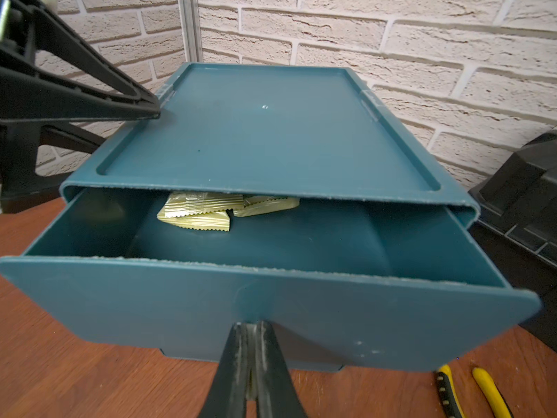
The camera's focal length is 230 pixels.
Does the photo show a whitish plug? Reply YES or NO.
NO
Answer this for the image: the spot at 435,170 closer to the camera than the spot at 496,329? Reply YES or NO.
NO
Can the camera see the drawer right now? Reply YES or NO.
YES
